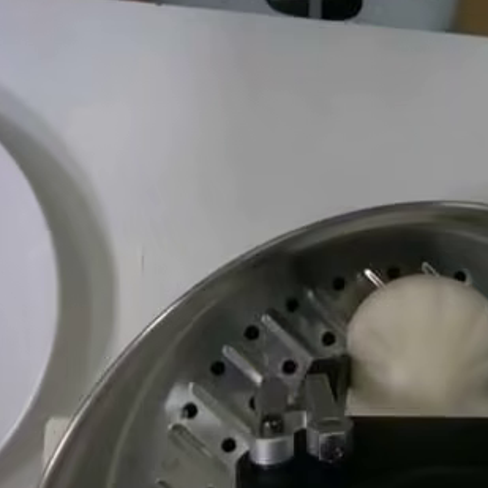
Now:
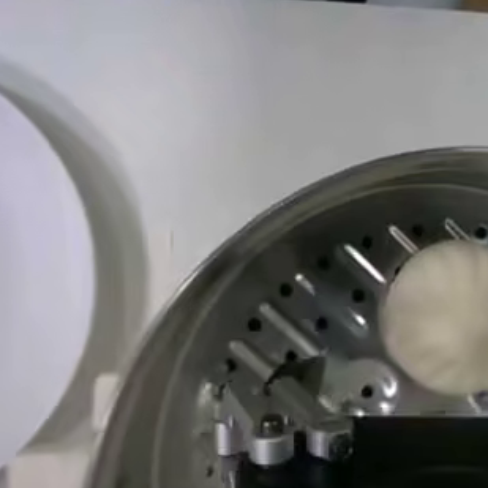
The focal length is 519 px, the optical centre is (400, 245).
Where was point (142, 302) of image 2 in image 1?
[111, 327]
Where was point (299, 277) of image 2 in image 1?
[267, 319]
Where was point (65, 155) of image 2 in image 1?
[32, 171]
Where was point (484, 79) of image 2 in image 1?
[471, 106]
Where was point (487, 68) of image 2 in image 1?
[475, 95]
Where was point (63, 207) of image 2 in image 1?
[27, 227]
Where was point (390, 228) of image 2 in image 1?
[366, 270]
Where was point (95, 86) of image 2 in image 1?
[67, 99]
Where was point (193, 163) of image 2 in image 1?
[167, 183]
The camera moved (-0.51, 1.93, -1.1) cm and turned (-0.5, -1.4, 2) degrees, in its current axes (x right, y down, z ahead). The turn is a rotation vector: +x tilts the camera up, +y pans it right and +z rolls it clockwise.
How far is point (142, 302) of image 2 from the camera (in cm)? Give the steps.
In image 1: (111, 327)
Lens distortion: small
Without the rotation = (111, 327) rotated by (0.5, 1.4, -2) degrees = (131, 331)
Disparity in y = 331 - 302 = 29 px
Pixels from centre = 331 - 245 = 86 px
Depth = (focal length × move down - pixels from centre × move ahead) / disparity = (519 × 1.93 - 86 × (-1.1)) / 29 = (1001.67 - (-94.6)) / 29 = 1096.27 / 29 = 37.8 cm
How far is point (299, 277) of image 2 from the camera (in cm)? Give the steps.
In image 1: (267, 319)
Lens distortion: small
Without the rotation = (267, 319) rotated by (0.5, 1.4, -2) degrees = (283, 318)
Disparity in y = 318 - 277 = 41 px
Pixels from centre = 318 - 245 = 73 px
Depth = (focal length × move down - pixels from centre × move ahead) / disparity = (519 × 1.93 - 73 × (-1.1)) / 41 = (1001.67 - (-80.3)) / 41 = 1081.97 / 41 = 26.4 cm
